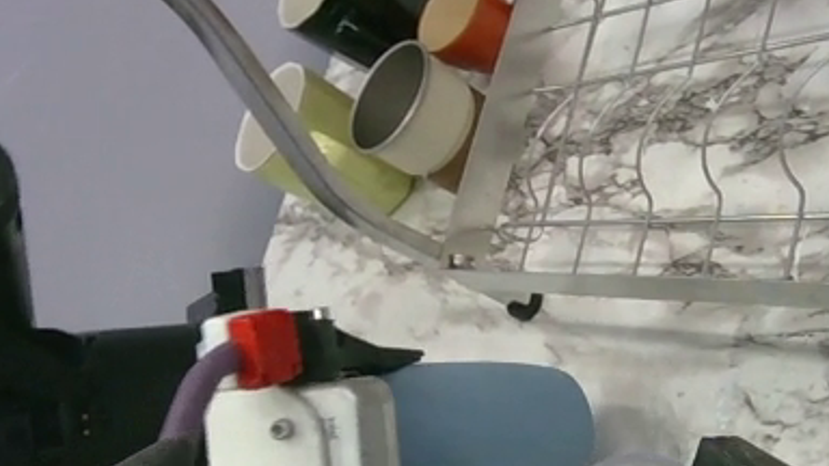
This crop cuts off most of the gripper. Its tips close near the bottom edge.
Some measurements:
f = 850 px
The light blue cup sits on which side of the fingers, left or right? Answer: Right.
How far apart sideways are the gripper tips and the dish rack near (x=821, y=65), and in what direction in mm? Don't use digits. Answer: One hundred seventy-four millimetres to the right.
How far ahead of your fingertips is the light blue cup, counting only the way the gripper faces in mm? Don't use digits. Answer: One hundred fourteen millimetres.
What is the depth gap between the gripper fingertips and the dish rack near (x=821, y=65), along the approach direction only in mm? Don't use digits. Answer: Two hundred eighty millimetres.
